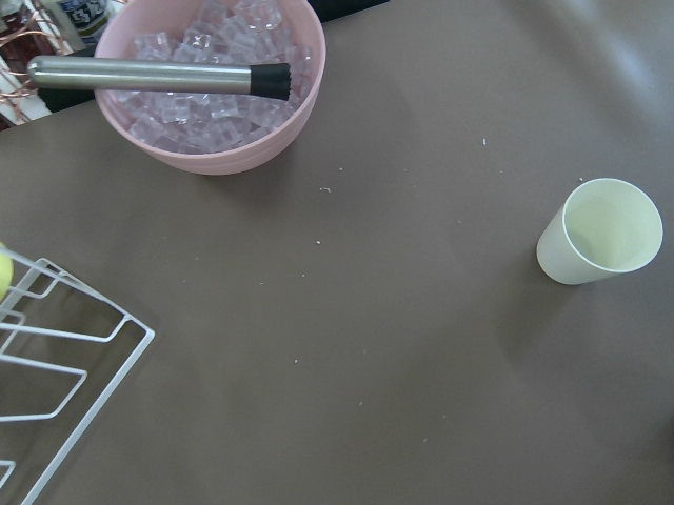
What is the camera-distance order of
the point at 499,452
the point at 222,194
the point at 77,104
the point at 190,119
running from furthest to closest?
the point at 77,104 → the point at 222,194 → the point at 190,119 → the point at 499,452

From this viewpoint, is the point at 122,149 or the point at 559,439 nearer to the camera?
the point at 559,439

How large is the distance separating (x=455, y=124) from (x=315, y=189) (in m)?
0.159

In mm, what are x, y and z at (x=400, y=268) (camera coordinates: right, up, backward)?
(58, -12, -453)

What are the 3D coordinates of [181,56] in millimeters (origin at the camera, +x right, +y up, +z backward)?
(-144, 184, -451)

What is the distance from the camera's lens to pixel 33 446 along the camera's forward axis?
0.410m

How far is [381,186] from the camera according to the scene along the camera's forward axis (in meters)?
0.480

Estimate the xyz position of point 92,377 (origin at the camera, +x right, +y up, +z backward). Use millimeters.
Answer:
(-214, -106, -426)

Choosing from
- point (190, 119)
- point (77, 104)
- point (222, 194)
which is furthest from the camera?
point (77, 104)

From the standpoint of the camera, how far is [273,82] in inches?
16.67

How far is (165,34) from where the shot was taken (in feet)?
1.497

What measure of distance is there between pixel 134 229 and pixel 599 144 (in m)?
0.466

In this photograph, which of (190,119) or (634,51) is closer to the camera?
(190,119)

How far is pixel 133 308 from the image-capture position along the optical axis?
1.462 feet

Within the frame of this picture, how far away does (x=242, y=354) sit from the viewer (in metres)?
0.431

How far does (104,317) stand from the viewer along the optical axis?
1.451 ft

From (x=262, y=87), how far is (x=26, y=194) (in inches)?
10.42

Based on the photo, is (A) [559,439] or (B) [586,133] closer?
(A) [559,439]

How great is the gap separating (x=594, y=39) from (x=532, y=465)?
0.444m

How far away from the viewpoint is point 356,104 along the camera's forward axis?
1.674ft

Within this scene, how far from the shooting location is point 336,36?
1.769 ft

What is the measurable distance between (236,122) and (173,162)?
0.073 meters

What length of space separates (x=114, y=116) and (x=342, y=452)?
336 mm
